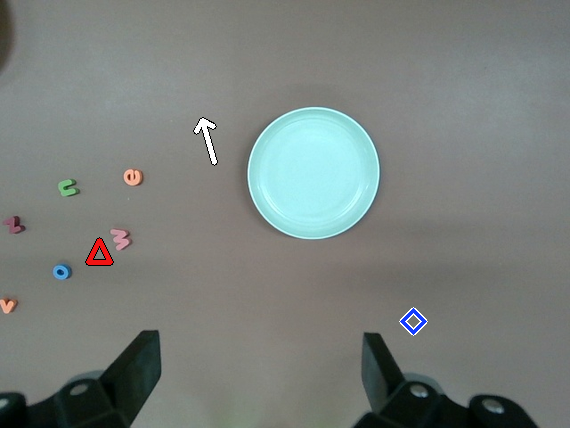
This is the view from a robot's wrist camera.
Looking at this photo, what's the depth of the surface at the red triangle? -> around 22 inches
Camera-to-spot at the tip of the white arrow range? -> around 21 inches
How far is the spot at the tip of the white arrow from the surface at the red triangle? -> around 11 inches
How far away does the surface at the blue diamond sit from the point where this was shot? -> around 23 inches
